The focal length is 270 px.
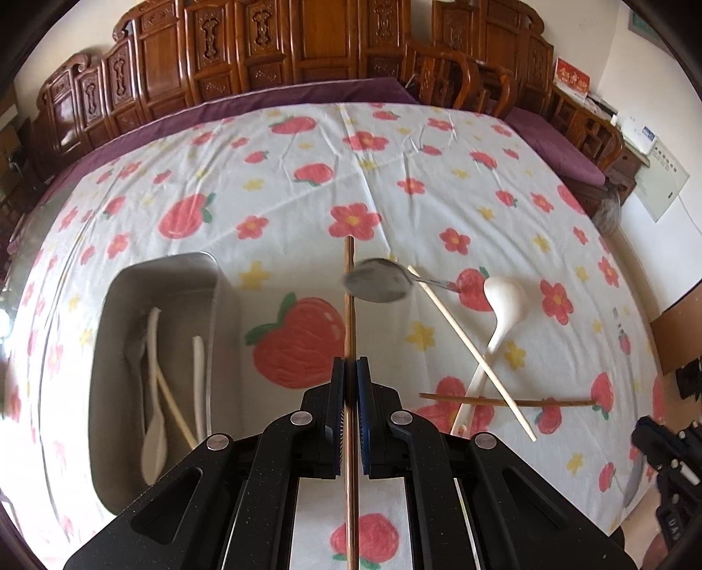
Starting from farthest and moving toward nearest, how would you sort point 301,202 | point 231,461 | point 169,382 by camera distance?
point 301,202 → point 169,382 → point 231,461

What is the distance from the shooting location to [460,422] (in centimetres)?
17.9

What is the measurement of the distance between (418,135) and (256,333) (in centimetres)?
39.4

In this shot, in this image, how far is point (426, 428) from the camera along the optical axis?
0.242 feet

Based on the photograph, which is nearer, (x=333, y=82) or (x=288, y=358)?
(x=288, y=358)

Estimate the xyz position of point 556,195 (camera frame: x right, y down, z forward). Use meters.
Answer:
(0.353, -0.177, 0.338)

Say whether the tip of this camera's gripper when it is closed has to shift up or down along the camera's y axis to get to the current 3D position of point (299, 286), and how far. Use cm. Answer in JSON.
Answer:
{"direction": "up", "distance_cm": 4.5}

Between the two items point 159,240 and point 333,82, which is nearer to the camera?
point 159,240

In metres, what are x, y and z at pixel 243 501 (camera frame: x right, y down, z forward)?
(-0.024, 0.046, 0.045)

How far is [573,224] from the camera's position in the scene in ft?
1.005

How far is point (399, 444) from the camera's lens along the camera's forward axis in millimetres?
73

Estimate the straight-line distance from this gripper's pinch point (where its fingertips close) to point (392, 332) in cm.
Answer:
9.3

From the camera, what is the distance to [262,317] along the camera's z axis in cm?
21.9

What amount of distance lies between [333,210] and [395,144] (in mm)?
185

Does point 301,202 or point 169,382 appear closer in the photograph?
point 169,382

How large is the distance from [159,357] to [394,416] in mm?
218

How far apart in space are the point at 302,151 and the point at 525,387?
395mm

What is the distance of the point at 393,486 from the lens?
0.158 m

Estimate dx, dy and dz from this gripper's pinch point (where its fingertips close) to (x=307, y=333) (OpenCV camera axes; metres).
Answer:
(-0.034, -0.006, 0.083)

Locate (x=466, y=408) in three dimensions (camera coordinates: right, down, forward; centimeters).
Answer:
(9.0, 8.6, 18.4)

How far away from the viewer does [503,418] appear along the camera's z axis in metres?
0.182

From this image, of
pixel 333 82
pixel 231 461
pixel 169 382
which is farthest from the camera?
pixel 333 82

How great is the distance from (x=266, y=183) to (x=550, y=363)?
376 millimetres

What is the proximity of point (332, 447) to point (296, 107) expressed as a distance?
22.33 inches

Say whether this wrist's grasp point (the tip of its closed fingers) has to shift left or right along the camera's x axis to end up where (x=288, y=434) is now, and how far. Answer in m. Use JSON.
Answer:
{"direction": "left", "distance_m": 0.018}

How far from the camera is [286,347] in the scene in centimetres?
20.8

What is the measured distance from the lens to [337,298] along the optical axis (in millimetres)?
230
